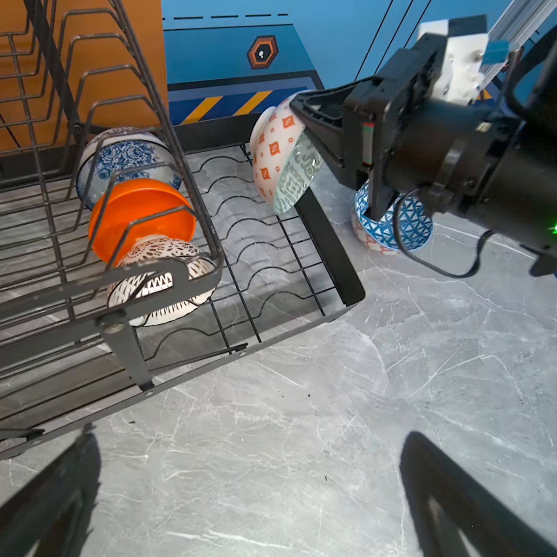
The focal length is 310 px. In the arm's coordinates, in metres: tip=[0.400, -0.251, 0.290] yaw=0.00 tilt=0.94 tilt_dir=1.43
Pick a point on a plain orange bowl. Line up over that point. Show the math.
Plain orange bowl: pixel (139, 212)
Spot straight below the gripper: (202, 442)
Error right in the image ≈ -0.082 m
Error up in the image ≈ 0.201 m
Image right, in the arm's axes = (cos(yaw), sin(yaw)) = (cos(0.00), sin(0.00)) = (1.000, 0.000)
Image up, in the arm's axes = (-sin(yaw), cos(yaw)) = (0.000, 1.000)
Move = error right × image right + error up × image up = -0.082 × (1.000, 0.000) + 0.201 × (0.000, 1.000) = (-0.082, 0.201) m
Goal = tip + move = (0.400, -0.251) + (-0.082, 0.201) = (0.318, -0.050) m
Length of the move = √((-0.082)² + 0.201²) = 0.217 m
Already lined up (within 0.02 m)? 0.217 ≥ 0.02, so no
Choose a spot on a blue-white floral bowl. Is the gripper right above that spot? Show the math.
Blue-white floral bowl: pixel (127, 159)
Spot straight below the gripper: (202, 442)
Error right in the image ≈ -0.100 m
Error up in the image ≈ 0.254 m
Image right, in the arm's axes = (cos(yaw), sin(yaw)) = (cos(0.00), sin(0.00)) = (1.000, 0.000)
Image up, in the arm's axes = (-sin(yaw), cos(yaw)) = (0.000, 1.000)
Move = error right × image right + error up × image up = -0.100 × (1.000, 0.000) + 0.254 × (0.000, 1.000) = (-0.100, 0.254) m
Goal = tip + move = (0.400, -0.251) + (-0.100, 0.254) = (0.300, 0.003) m
Length of the move = √((-0.100)² + 0.254²) = 0.273 m
Lined up (within 0.02 m)? 0.273 ≥ 0.02, so no
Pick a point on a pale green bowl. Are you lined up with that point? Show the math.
Pale green bowl: pixel (284, 159)
Spot straight below the gripper: (202, 442)
Error right in the image ≈ 0.047 m
Error up in the image ≈ 0.203 m
Image right, in the arm's axes = (cos(yaw), sin(yaw)) = (cos(0.00), sin(0.00)) = (1.000, 0.000)
Image up, in the arm's axes = (-sin(yaw), cos(yaw)) = (0.000, 1.000)
Move = error right × image right + error up × image up = 0.047 × (1.000, 0.000) + 0.203 × (0.000, 1.000) = (0.047, 0.203) m
Goal = tip + move = (0.400, -0.251) + (0.047, 0.203) = (0.447, -0.048) m
Length of the move = √(0.047² + 0.203²) = 0.208 m
Lined up (within 0.02 m)? 0.208 ≥ 0.02, so no
